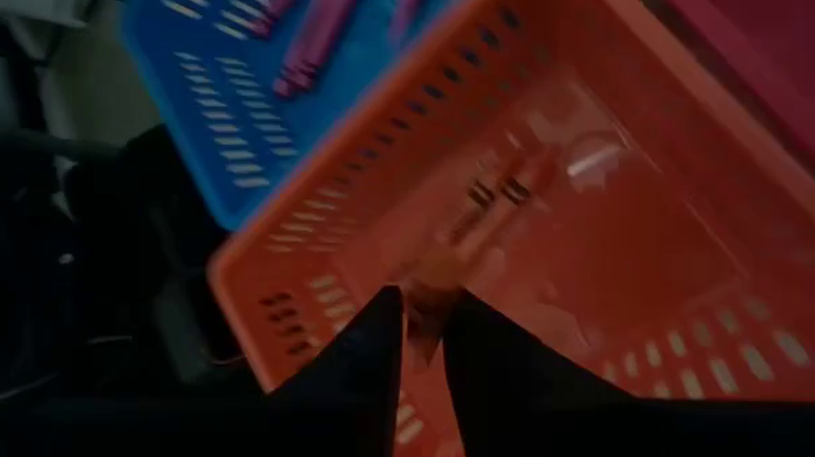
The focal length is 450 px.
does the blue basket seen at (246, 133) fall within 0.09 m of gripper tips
No.
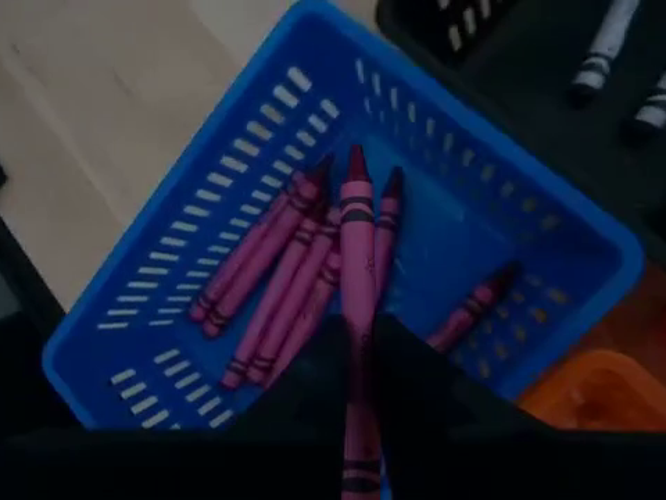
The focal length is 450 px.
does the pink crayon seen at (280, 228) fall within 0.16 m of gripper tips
Yes.
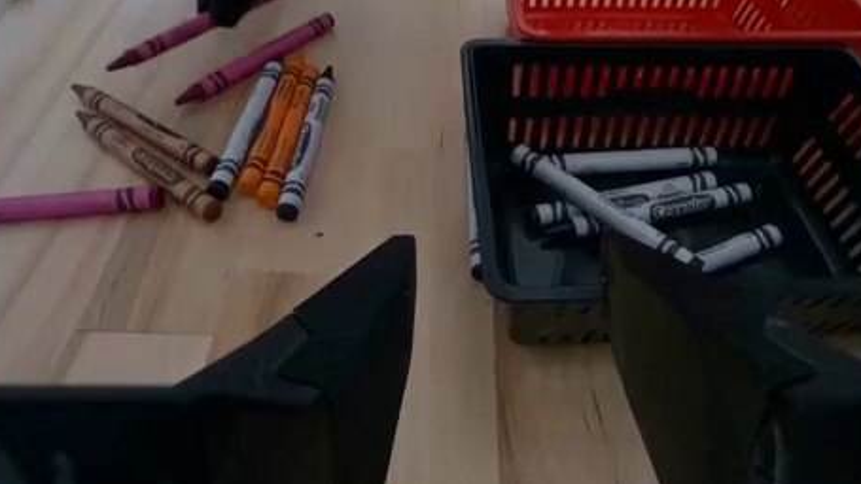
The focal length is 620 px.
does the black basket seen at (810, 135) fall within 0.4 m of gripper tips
Yes.
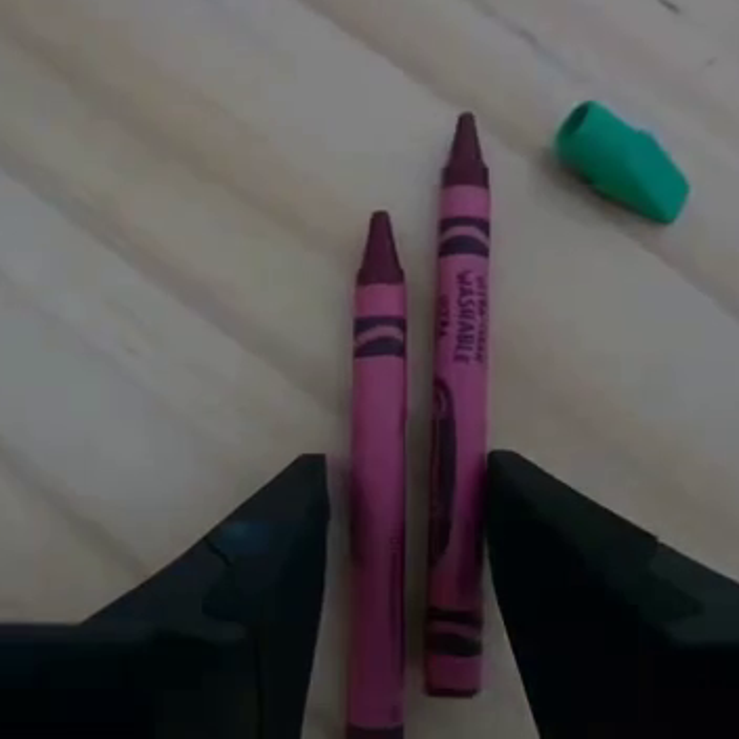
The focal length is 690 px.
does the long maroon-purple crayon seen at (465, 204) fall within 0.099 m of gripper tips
Yes.
